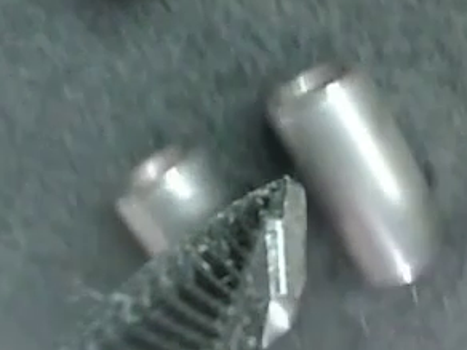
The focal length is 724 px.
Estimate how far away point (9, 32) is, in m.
0.13
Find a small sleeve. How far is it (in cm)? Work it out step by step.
Position in the image: (170, 195)
Edge pixels: (127, 227), (208, 162)
Apparent span = sqrt((208 - 127)^2 + (227 - 162)^2) = 104 px
Actual span: about 1.9 cm
Distance = focal length * actual span / apparent span = 724 * 1.9 / 104 = 13.2 cm
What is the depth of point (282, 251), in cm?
12.0
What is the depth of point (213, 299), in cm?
10.1
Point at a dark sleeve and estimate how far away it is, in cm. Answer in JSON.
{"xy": [357, 175], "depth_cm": 12.3}
